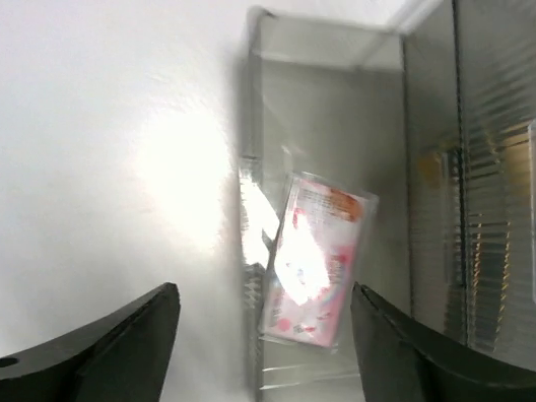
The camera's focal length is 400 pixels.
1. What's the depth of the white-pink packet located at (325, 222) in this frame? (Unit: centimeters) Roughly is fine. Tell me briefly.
In camera coordinates, the white-pink packet located at (325, 222) has a depth of 27cm.
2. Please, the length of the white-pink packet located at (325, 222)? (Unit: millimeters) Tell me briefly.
The length of the white-pink packet located at (325, 222) is about 108mm.
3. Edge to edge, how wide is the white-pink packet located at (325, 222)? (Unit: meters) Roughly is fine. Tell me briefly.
The physical width of the white-pink packet located at (325, 222) comes out to 0.06m.
